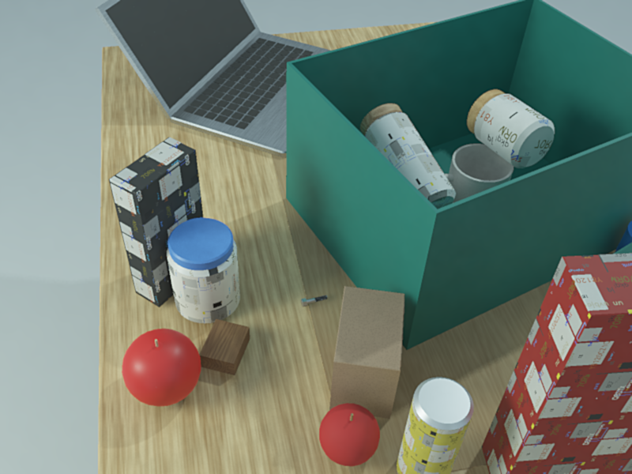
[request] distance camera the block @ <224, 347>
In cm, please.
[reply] Roughly 76.5 cm.
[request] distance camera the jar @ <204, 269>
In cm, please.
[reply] Roughly 74.8 cm.
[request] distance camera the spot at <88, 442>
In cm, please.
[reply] Roughly 139.0 cm.
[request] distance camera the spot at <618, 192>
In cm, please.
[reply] Roughly 81.5 cm.
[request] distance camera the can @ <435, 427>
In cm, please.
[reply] Roughly 58.3 cm.
